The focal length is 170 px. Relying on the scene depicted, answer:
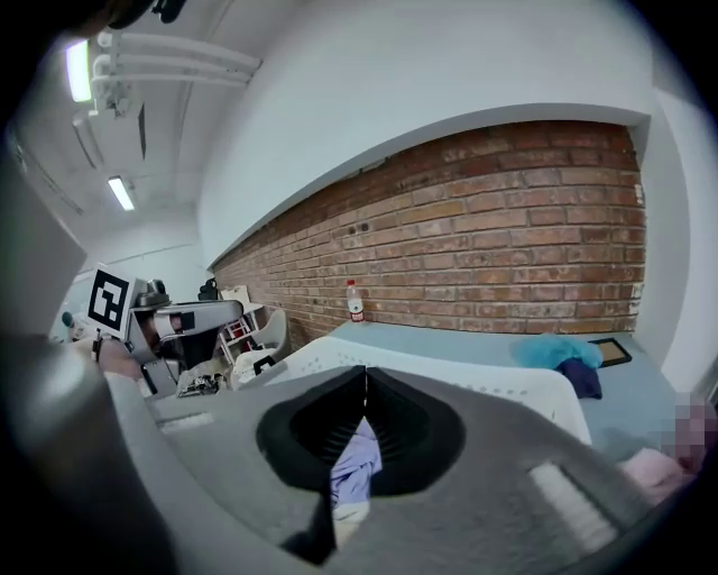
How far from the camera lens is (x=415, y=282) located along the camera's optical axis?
2.103 ft

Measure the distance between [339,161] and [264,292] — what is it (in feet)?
4.717

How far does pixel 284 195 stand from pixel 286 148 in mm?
242

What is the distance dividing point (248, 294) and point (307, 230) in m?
1.485

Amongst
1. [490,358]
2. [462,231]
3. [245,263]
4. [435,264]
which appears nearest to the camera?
[490,358]

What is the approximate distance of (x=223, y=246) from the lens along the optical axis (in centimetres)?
165.3

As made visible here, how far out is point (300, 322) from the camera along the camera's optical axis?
124.6cm

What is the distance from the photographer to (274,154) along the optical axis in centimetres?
73.4

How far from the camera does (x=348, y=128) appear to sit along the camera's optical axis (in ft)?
1.555

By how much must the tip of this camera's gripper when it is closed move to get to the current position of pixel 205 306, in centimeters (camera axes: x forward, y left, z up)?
(5.2, 17.8, 2.4)

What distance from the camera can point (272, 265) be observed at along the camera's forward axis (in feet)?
4.214

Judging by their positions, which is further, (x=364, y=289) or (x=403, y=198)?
(x=364, y=289)

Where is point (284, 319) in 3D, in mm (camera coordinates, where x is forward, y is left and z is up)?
(1106, 538, -265)

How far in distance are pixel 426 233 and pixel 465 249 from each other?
0.472 feet

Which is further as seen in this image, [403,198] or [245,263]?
[245,263]

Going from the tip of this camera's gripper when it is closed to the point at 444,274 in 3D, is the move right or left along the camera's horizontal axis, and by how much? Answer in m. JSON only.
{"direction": "right", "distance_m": 0.304}

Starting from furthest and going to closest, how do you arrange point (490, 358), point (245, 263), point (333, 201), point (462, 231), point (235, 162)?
point (245, 263) → point (235, 162) → point (333, 201) → point (462, 231) → point (490, 358)

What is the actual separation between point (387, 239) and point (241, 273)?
1991 mm

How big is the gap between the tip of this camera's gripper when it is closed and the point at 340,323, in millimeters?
887

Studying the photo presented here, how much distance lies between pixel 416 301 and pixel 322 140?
74.7 centimetres

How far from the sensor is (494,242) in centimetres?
44.8

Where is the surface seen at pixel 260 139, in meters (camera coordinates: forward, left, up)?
(0.784, 0.633, 0.891)

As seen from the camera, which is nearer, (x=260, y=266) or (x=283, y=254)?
(x=283, y=254)

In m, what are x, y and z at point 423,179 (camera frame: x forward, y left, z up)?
(0.520, -0.217, 0.358)

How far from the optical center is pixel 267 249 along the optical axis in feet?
4.170

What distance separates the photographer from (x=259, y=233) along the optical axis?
1289 mm

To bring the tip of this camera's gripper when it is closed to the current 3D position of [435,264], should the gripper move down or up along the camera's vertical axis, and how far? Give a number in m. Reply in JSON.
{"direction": "up", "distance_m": 0.114}
